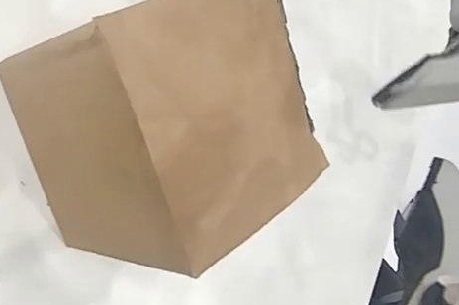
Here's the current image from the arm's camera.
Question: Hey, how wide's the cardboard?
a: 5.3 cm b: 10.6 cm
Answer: b

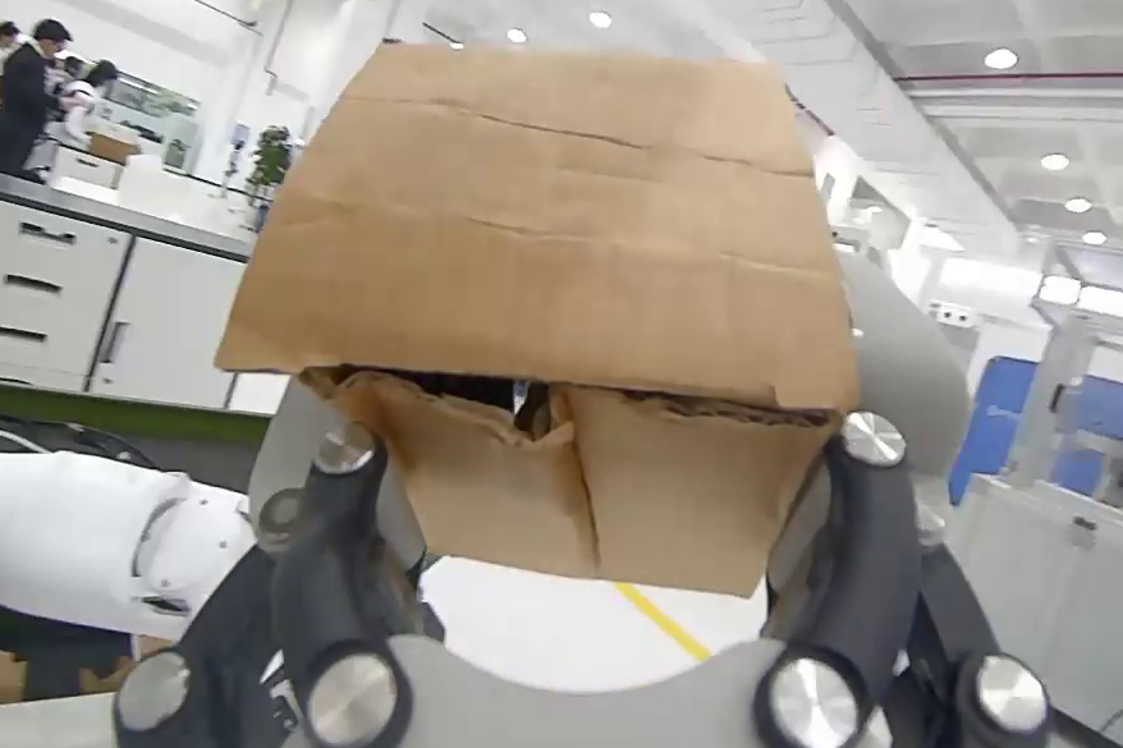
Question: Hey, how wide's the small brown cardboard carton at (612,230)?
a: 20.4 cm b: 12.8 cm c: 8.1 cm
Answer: c

